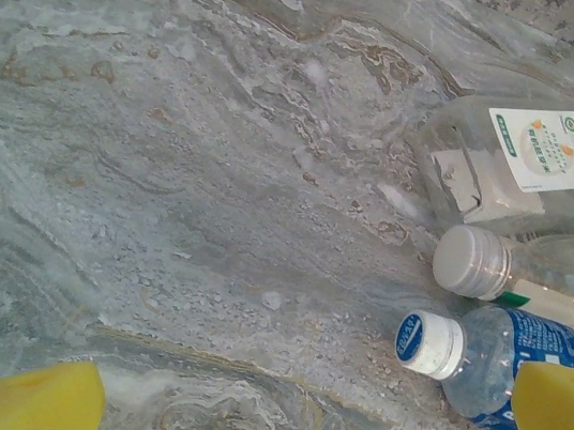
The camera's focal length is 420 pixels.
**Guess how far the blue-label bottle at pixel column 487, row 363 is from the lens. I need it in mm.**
197

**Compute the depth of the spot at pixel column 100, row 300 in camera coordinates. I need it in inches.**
8.0

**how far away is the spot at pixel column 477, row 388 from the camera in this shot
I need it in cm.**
19.8

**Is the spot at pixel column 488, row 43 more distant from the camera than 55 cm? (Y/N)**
N

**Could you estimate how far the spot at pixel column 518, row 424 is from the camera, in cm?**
8.9

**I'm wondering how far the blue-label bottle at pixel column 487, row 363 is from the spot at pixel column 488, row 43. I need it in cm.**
31.8

